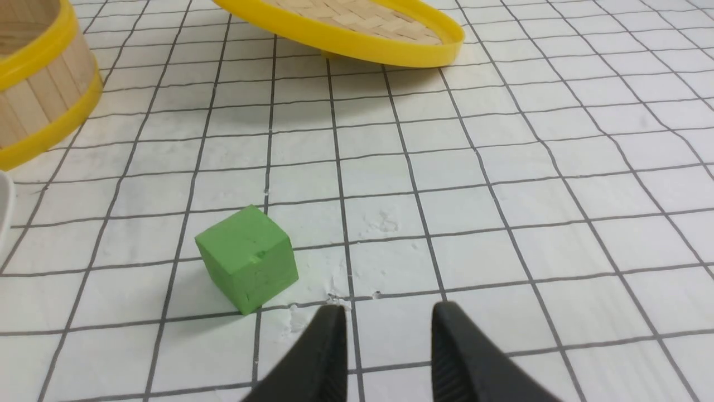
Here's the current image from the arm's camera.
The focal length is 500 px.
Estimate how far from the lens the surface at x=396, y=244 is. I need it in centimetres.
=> approx. 28.8 cm
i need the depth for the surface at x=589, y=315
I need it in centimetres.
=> approx. 24.9 cm
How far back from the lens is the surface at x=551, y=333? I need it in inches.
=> approx. 9.5 in
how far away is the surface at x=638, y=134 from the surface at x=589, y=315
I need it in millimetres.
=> approx. 169 mm
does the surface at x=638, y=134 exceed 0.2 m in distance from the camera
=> yes
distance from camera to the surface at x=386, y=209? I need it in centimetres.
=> approx. 31.1 cm
